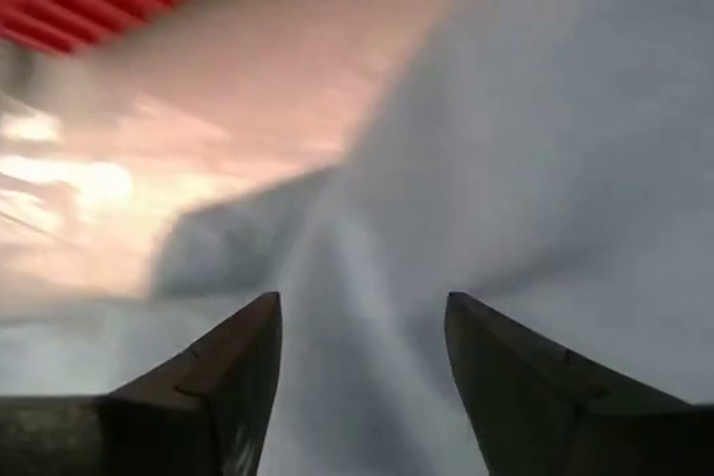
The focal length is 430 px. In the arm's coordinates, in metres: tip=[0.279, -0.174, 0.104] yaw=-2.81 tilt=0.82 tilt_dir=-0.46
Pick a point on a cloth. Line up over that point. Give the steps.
Cloth: at (533, 191)
Where the gripper would land: (482, 316)
Error right in the picture ≈ 0.025 m
Error up in the picture ≈ 0.051 m
Picture right, in the arm's axes = (cos(yaw), sin(yaw)) = (cos(-2.81), sin(-2.81)) = (-0.946, -0.326)
Picture up, in the arm's axes = (-sin(yaw), cos(yaw)) = (0.326, -0.946)
Move = error right × picture right + error up × picture up = 0.025 × (-0.946, -0.326) + 0.051 × (0.326, -0.946) = (-0.007, -0.056) m
Goal = tip + move = (0.279, -0.174) + (-0.007, -0.056) = (0.272, -0.230) m
Distance to move = √((-0.007)² + (-0.056)²) = 0.056 m
Lined up to begin with (within 0.02 m)? 0.056 ≥ 0.02, so no
